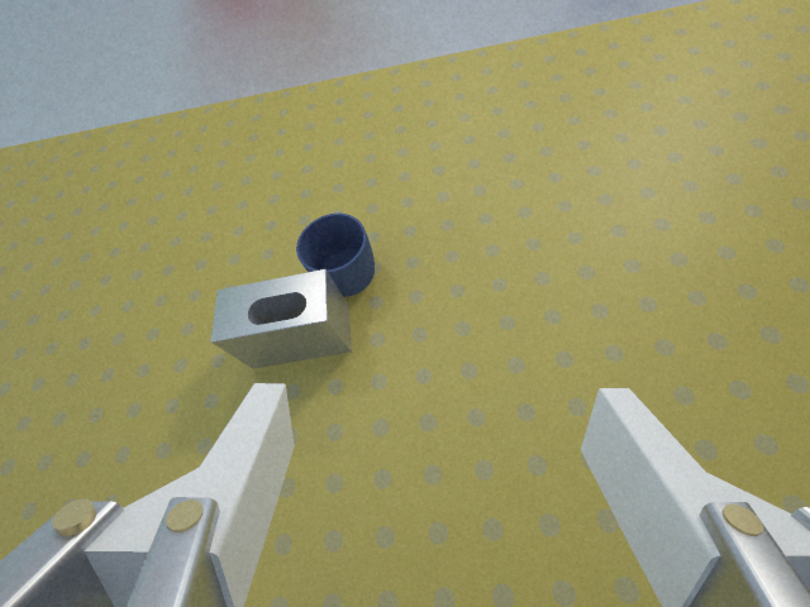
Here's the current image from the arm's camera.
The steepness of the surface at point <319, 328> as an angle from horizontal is 88 deg.
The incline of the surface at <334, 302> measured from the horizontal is 90 deg.
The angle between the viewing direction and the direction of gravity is 29 deg.
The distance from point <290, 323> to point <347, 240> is 9 cm.
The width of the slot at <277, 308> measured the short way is 2 cm.
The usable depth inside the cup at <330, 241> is 4 cm.
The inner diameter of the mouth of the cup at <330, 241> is 4 cm.
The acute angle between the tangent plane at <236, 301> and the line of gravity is 90 deg.
